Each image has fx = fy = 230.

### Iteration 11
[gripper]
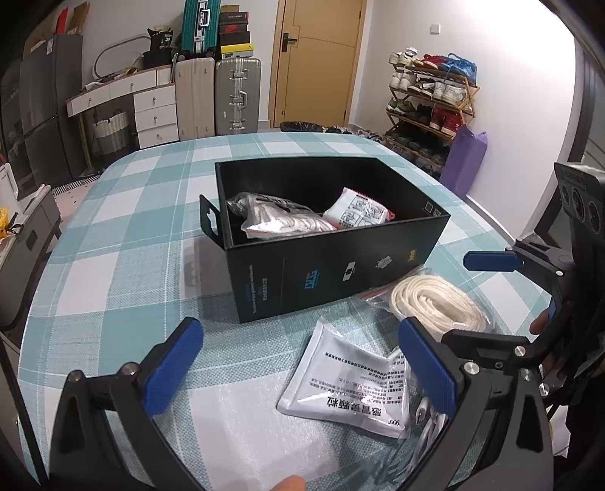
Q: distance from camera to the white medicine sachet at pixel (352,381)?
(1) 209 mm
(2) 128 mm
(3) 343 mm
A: 2
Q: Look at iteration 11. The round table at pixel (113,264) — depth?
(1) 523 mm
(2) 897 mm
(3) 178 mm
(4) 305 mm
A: 3

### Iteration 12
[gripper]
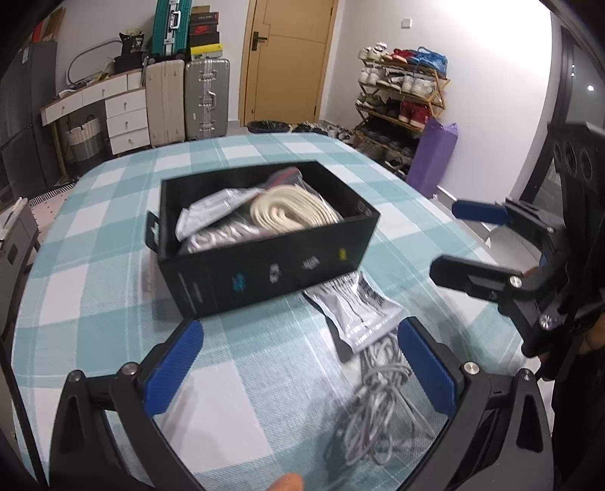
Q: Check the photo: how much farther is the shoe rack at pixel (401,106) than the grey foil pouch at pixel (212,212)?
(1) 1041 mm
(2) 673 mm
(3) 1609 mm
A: 1
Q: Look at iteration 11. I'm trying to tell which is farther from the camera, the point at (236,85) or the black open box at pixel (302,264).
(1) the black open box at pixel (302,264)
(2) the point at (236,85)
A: 2
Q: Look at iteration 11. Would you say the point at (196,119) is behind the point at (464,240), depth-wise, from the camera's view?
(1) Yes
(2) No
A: 1
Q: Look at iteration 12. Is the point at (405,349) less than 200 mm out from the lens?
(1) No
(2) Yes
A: 2
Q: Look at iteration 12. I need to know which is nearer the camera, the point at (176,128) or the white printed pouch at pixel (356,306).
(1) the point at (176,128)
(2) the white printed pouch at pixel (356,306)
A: 2
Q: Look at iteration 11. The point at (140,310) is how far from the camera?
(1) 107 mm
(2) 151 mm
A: 2
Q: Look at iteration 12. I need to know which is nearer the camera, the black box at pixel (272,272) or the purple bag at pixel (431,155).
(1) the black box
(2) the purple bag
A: 1
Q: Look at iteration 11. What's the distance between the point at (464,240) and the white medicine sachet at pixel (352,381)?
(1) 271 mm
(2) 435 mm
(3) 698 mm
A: 1
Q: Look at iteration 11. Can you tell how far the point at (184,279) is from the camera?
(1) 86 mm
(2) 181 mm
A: 2
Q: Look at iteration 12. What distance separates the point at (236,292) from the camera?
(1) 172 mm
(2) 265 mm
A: 1
